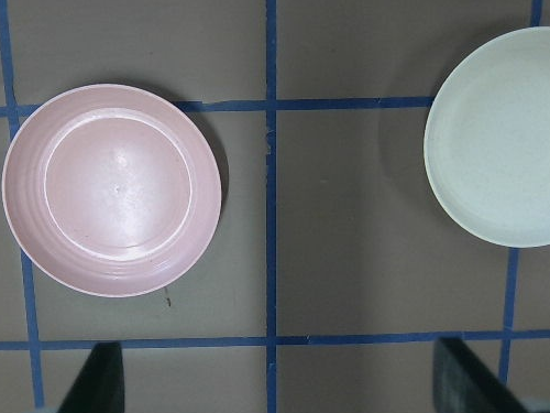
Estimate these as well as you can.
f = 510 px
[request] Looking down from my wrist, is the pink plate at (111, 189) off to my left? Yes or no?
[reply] Yes
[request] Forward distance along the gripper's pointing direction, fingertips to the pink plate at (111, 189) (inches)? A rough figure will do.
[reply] The pink plate at (111, 189): 13 inches.
